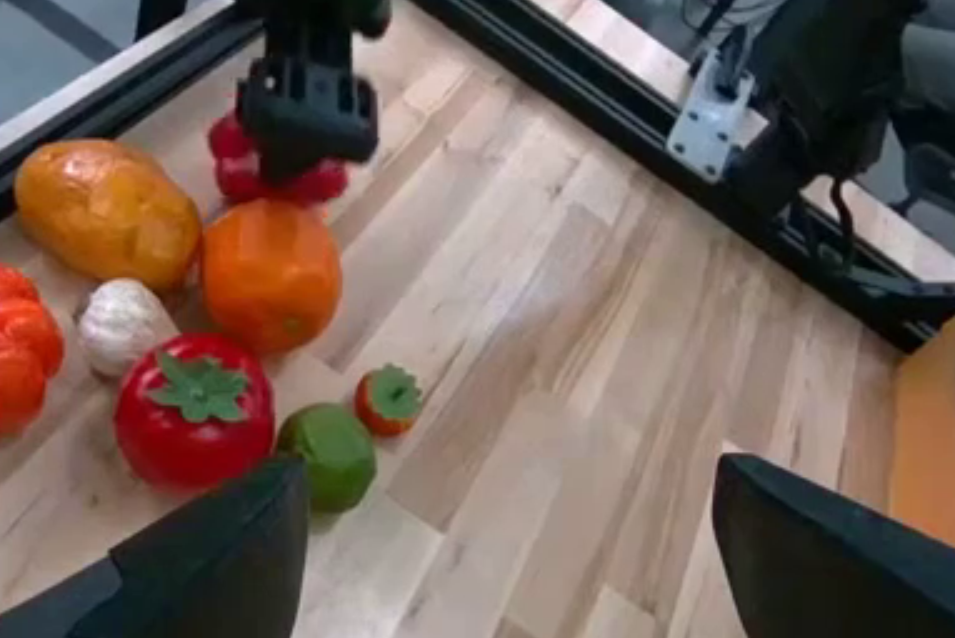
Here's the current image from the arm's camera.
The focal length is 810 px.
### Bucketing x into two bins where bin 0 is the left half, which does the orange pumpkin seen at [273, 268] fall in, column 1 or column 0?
Column 0.

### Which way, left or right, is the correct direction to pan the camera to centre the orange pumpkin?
Left.

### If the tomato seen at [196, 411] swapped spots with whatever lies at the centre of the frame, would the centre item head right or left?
Left.

